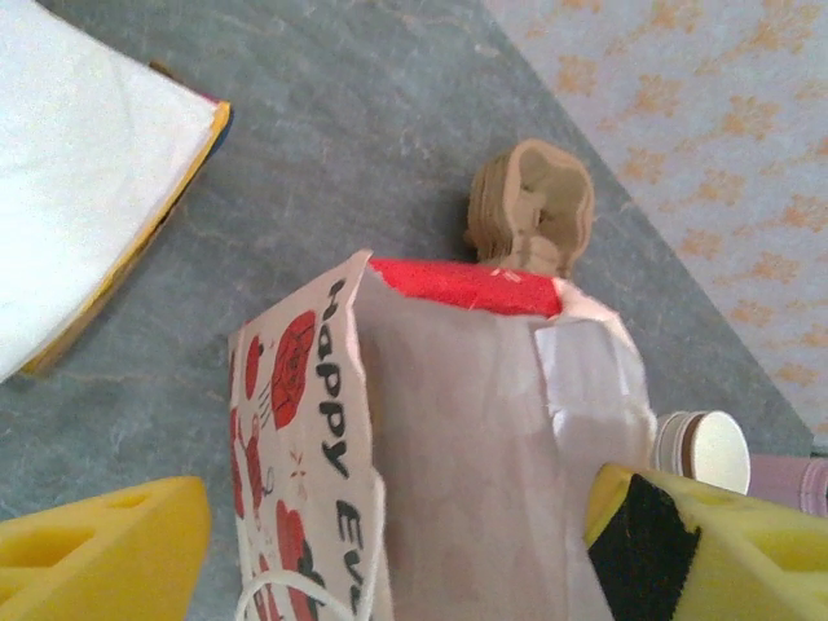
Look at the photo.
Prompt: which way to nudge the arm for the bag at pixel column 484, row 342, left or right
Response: Right

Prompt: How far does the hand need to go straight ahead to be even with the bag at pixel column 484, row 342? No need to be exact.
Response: Around 7 inches

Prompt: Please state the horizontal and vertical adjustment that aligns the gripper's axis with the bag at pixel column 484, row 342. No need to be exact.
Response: Right 2 inches; down 3 inches

